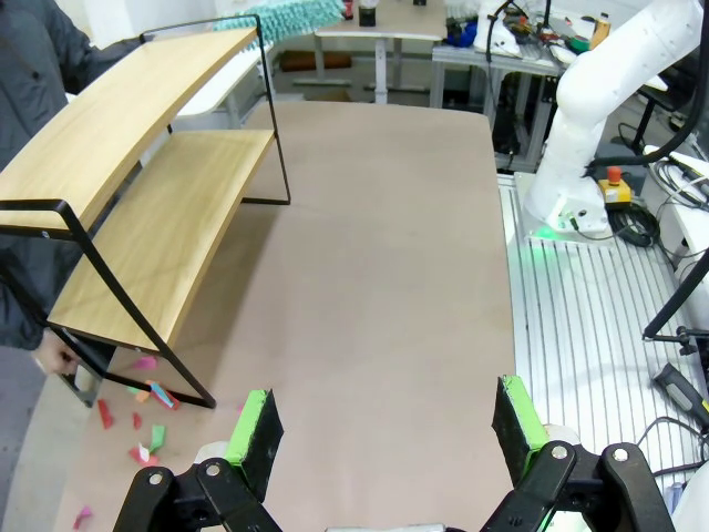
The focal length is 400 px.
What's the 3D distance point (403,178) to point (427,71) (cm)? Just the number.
259.2
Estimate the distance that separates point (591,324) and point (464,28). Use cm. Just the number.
159.7
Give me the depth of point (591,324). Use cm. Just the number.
72.0
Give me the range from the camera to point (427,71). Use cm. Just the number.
289.8
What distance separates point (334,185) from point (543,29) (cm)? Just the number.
192.8
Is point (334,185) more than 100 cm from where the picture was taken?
no
